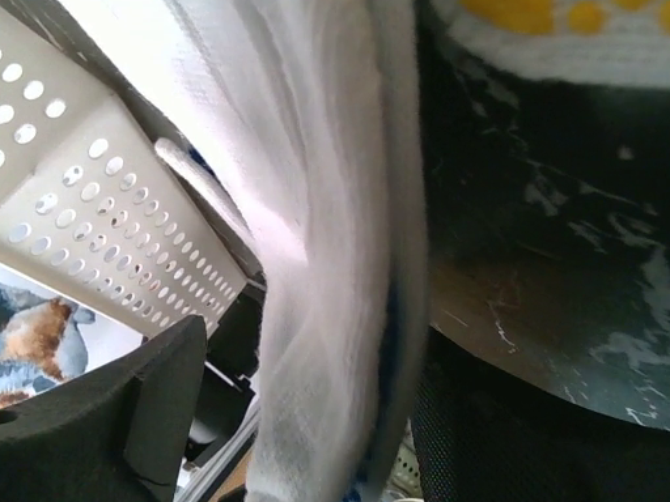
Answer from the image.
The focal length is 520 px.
> Find the distance between the surface at <556, 213> and the camera. [cm] Just the number.
8.1
> By how much does the camera's distance to the surface at <631, 415> exceed its distance to the surface at <517, 126> in cm? Just the number.
5.3
> The surface at <499, 383> is how far from the camera in cm? Just the number.
9.3
> How far away does the surface at <75, 481> sit from the point where this was shot in cm? Just the number.
6.1
> Please compute the straight-line distance between the surface at <499, 383> and the surface at <631, 415>. [cm] Just the number.
5.5
> What's the depth of the surface at <83, 246> in this frame in cm? Just the number.
23.8
